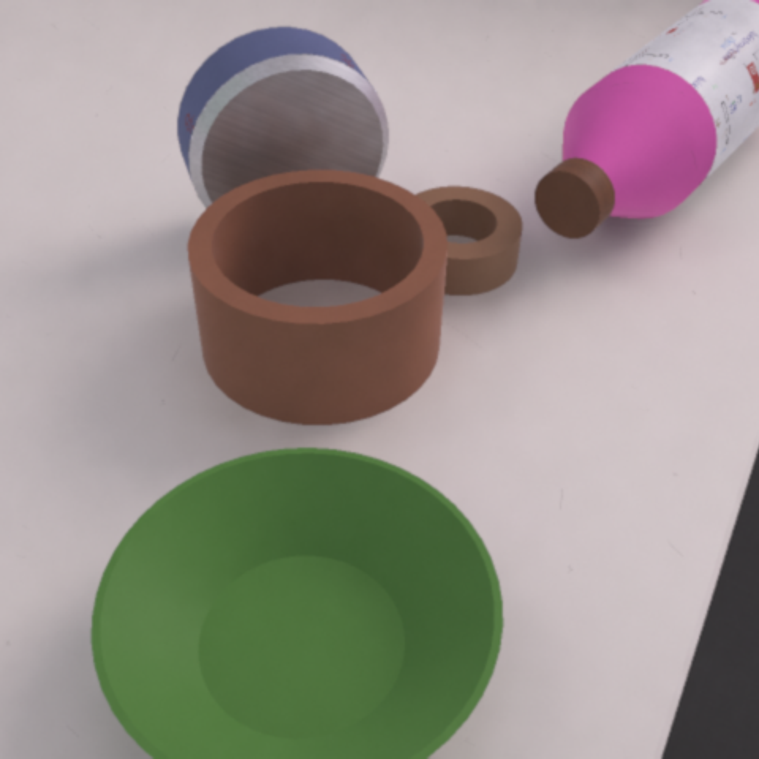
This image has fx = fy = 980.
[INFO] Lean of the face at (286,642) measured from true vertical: 90 deg
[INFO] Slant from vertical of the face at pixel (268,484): 47 deg
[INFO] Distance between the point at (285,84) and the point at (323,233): 5.9 cm
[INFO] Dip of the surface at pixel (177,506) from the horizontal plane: 44 deg
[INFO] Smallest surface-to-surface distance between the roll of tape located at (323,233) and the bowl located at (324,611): 3.6 cm
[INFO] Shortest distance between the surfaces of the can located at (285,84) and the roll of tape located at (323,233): 1.8 cm
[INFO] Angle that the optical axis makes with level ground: 44 deg
